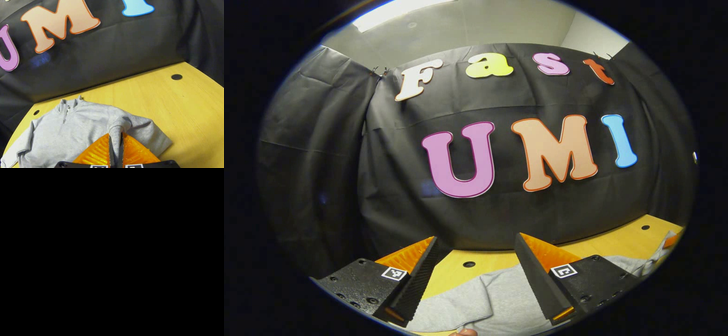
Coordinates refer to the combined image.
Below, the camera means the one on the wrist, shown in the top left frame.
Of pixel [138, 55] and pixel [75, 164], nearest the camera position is pixel [75, 164].
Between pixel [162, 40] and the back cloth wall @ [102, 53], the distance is 33.6 cm.
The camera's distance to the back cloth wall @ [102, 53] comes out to 56.4 cm.
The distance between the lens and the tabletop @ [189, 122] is 24.5 cm.
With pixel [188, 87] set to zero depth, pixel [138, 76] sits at 21.7 cm.
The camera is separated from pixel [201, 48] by 52.4 cm.
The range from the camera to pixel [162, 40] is 52.7 cm.
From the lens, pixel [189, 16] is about 44.1 cm away.
